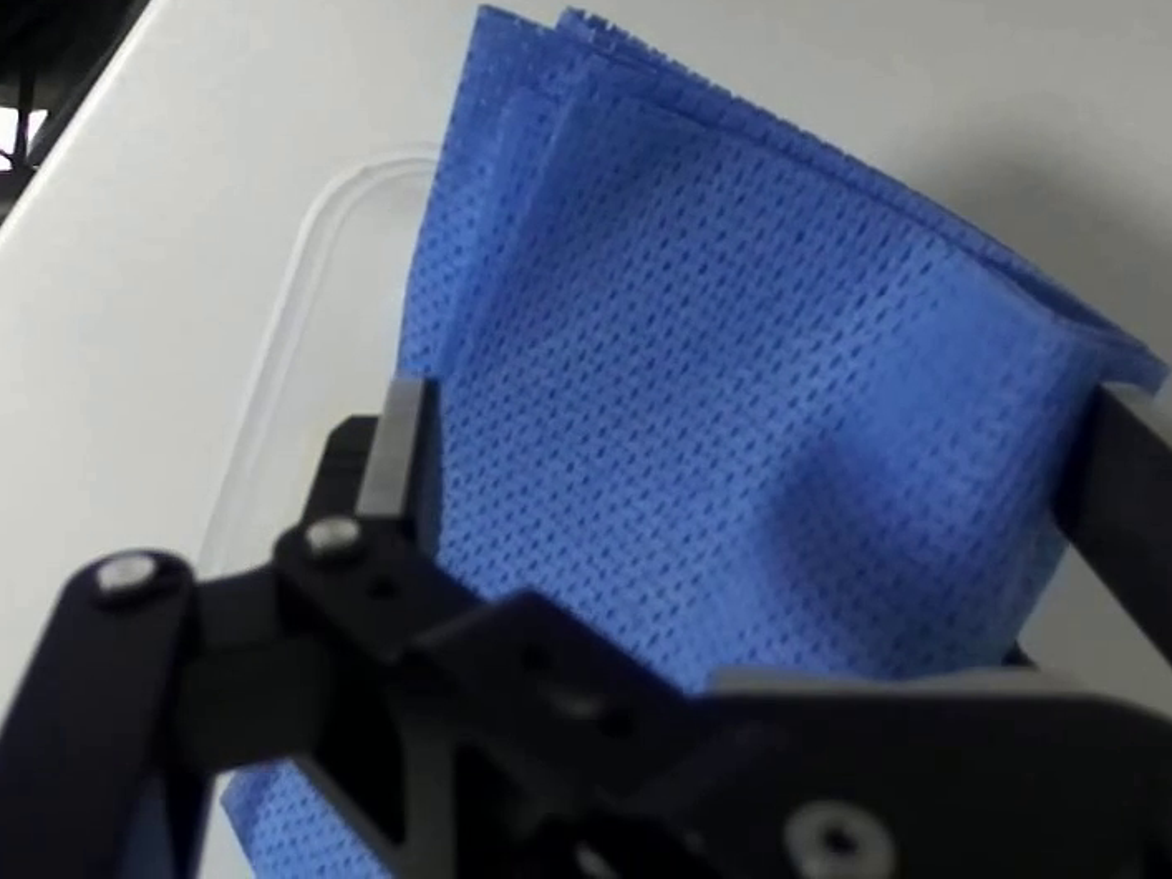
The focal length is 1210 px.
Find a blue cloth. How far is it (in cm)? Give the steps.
Location: (770, 370)
Opposite edges: (419, 241), (1045, 581)
Size in pixels = √((1045 − 419)² + (581 − 241)²) = 712 px
Physical size ≈ 11.5 cm
Distance from the camera = focal length × physical size ÷ size in pixels = 1210 × 11.5 ÷ 712 = 19.5 cm
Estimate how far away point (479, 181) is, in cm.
20.7
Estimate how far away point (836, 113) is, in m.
0.258
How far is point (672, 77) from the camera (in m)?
0.190
